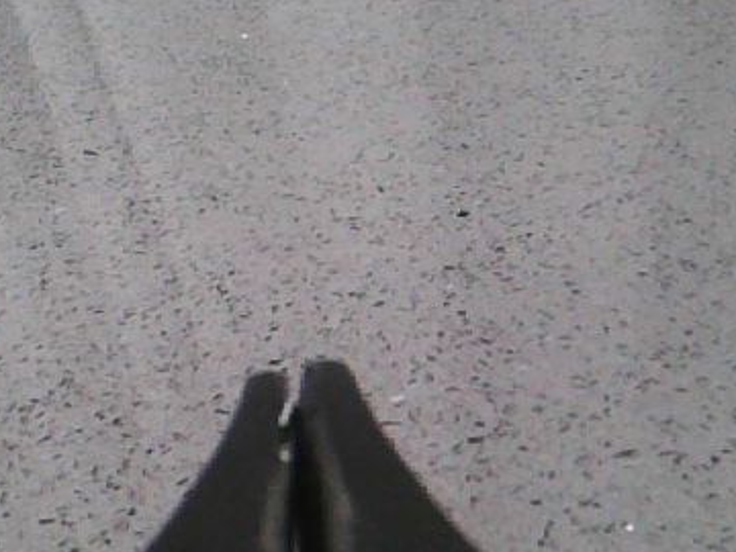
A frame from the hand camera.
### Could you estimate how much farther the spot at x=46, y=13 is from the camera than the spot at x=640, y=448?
roughly 23.9 centimetres

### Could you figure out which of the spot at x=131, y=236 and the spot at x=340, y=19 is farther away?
the spot at x=340, y=19

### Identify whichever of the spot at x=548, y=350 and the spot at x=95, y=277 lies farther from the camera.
the spot at x=95, y=277

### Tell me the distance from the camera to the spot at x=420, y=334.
roughly 24.4 centimetres

